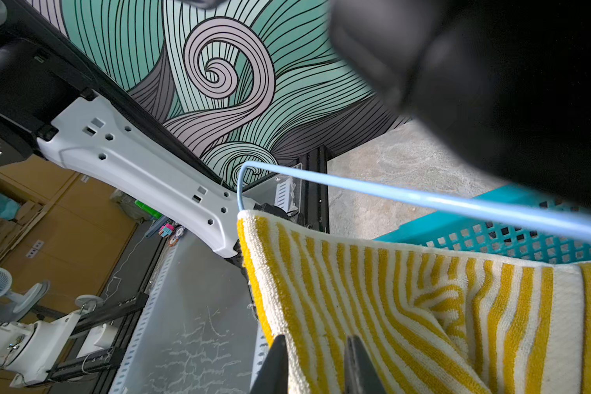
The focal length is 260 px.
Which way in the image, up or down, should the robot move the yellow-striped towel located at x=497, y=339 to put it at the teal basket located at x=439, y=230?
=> up
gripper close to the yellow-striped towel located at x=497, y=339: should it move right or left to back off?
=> left
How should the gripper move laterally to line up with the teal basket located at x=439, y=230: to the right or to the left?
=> right
